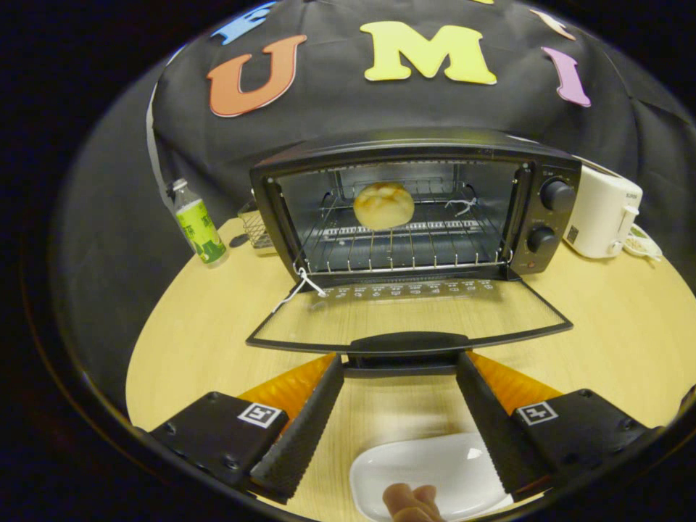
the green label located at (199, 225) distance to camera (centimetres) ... 37.5
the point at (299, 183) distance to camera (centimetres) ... 26.6
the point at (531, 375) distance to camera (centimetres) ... 15.1
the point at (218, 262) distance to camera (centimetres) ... 42.9
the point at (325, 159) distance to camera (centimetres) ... 18.5
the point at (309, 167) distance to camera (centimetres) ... 19.2
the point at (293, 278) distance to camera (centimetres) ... 29.2
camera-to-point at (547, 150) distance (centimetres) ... 14.5
